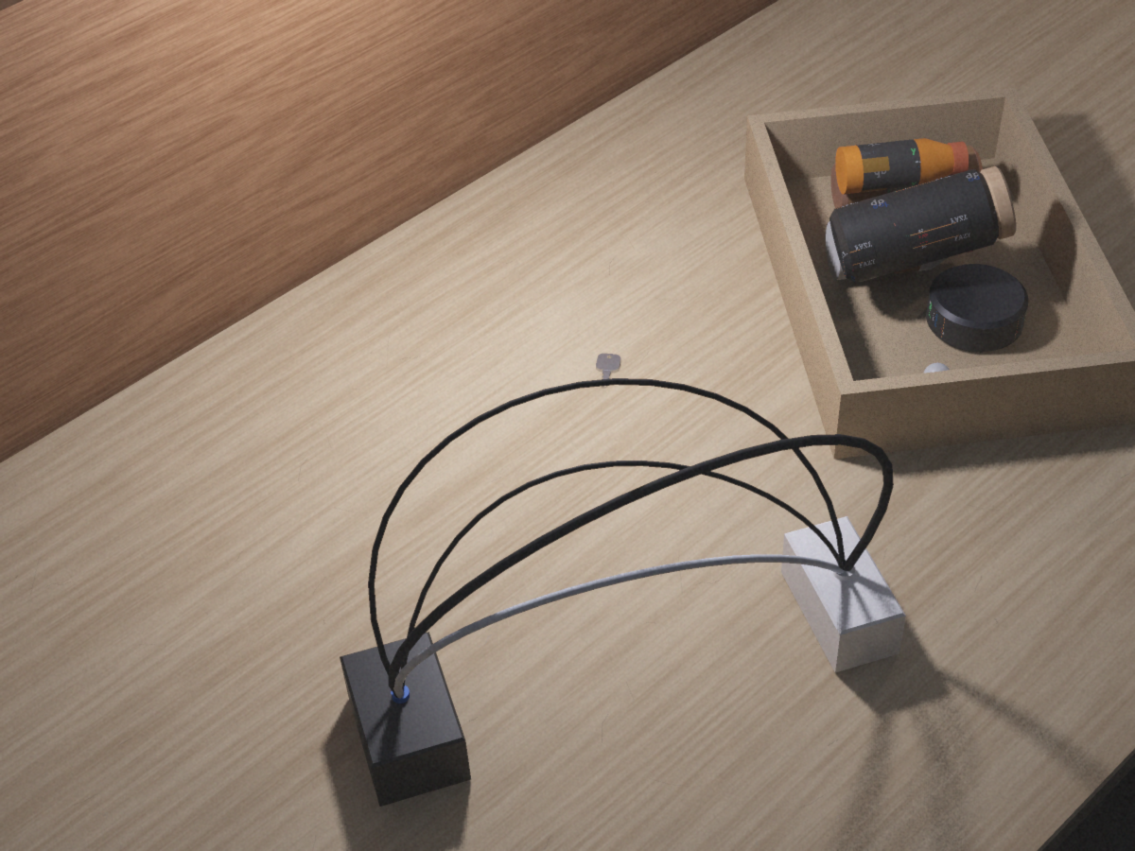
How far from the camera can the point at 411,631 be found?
3.725ft

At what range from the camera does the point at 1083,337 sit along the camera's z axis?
4.872 ft

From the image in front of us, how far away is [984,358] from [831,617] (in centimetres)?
35.7

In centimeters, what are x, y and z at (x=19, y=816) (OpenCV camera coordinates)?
(-38.5, 27.5, 119.3)

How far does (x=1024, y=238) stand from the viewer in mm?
1581

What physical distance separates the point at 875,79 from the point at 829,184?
0.622 feet

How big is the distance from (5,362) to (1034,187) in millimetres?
923

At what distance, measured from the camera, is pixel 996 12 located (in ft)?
6.07

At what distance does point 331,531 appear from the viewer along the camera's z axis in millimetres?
1366

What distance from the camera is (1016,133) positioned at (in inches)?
62.86

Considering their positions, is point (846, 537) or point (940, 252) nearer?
point (846, 537)

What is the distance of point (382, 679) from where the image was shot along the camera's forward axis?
3.931 feet

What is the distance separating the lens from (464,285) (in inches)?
61.80

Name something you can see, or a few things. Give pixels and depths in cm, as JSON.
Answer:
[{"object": "bottle", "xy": [897, 164], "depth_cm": 153.5}, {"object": "can", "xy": [976, 307], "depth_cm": 146.6}]

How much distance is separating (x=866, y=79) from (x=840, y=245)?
0.39m

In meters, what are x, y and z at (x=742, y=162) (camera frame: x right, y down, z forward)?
(0.174, -0.261, 1.683)

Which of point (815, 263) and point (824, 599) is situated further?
point (815, 263)

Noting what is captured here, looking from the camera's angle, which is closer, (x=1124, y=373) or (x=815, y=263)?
(x=1124, y=373)
